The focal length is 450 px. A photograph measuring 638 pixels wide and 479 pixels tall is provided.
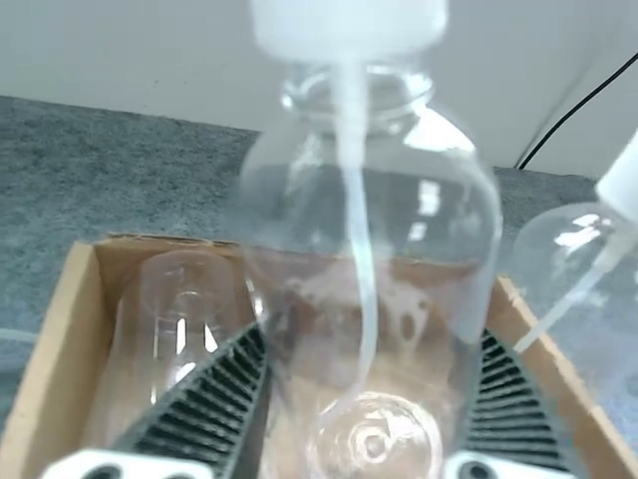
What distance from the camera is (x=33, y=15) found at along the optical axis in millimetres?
354

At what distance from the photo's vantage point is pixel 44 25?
0.363 meters

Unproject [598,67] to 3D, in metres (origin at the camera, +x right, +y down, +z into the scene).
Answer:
(0.231, -0.149, 0.389)

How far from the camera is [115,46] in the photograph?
378mm

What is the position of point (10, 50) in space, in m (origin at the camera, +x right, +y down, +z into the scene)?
(-0.267, -0.158, 0.372)

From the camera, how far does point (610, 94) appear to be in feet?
1.352

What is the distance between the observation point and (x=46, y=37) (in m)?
0.369

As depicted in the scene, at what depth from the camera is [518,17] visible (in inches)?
14.11

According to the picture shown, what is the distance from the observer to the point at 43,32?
0.366 meters

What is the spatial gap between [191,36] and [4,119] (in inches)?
6.13

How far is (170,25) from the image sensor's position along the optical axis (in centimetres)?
36.5

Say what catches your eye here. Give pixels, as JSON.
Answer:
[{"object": "glossy clear plastic bottle", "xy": [400, 230]}, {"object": "thin black cable", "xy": [575, 109]}]
